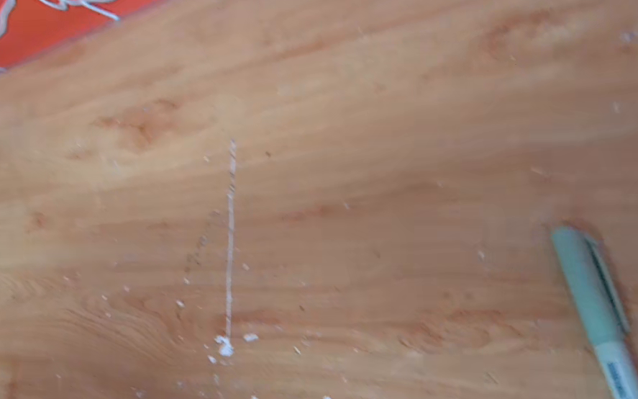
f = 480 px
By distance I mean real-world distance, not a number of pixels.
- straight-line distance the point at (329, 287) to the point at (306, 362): 0.050 meters.
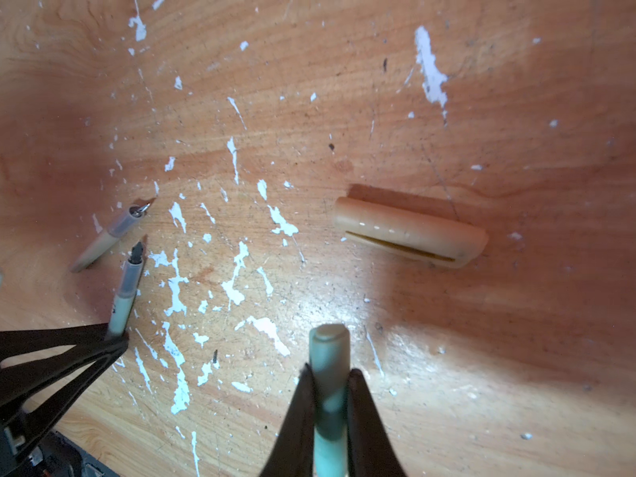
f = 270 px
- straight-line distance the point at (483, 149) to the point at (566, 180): 0.027 meters.
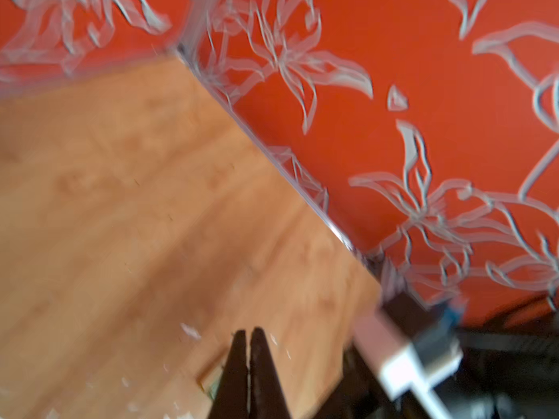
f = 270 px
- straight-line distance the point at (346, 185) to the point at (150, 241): 0.480 meters.
